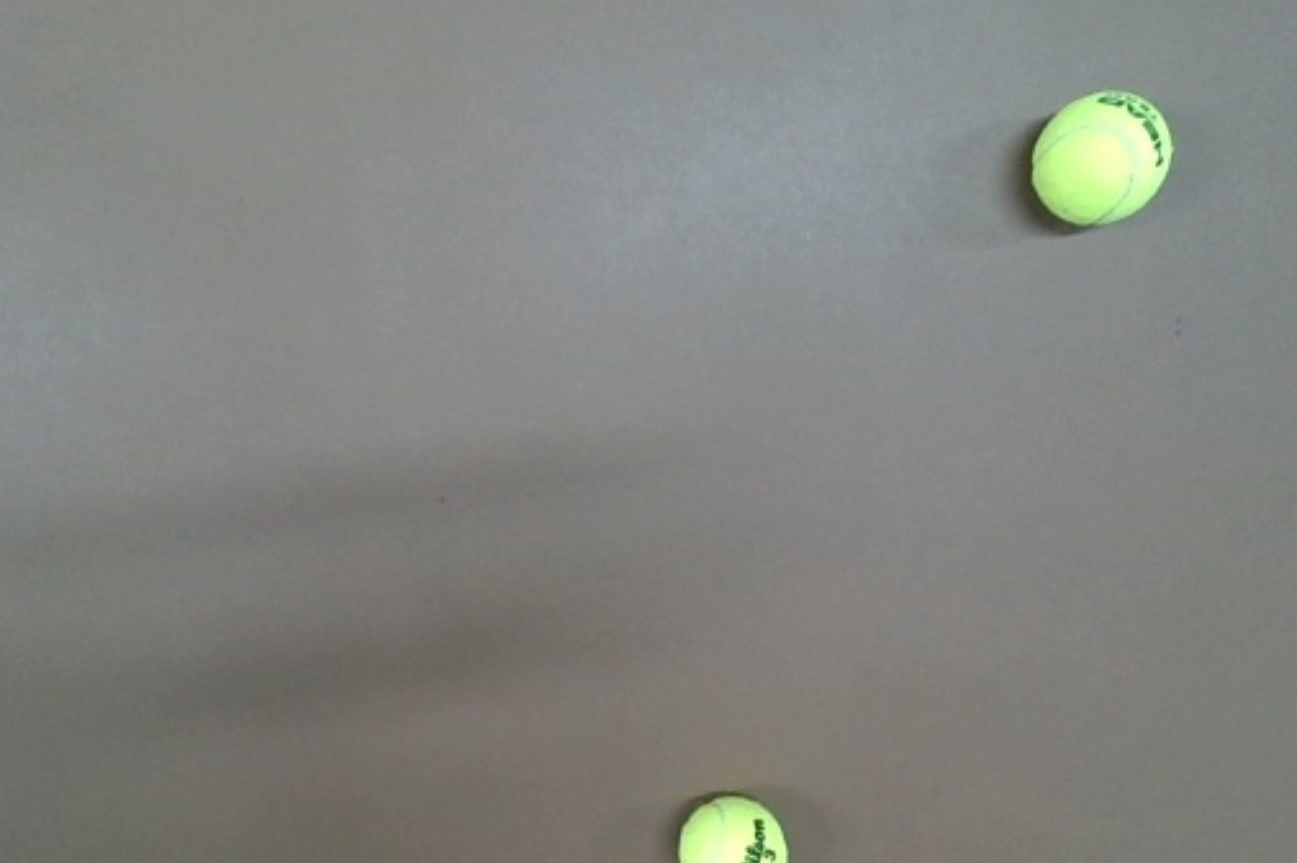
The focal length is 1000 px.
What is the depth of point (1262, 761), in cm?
63.0
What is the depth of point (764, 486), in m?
0.599
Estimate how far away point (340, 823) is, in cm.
66.3
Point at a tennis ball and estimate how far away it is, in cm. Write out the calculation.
Location: (1103, 157)
Edge pixels: (1057, 113), (1146, 202)
Apparent size = sqrt((1146 - 1057)^2 + (202 - 113)^2) = 126 px
Physical size ≈ 6.5 cm
Distance from the camera = focal length * physical size / apparent size = 1000 * 6.5 / 126 = 51.6 cm
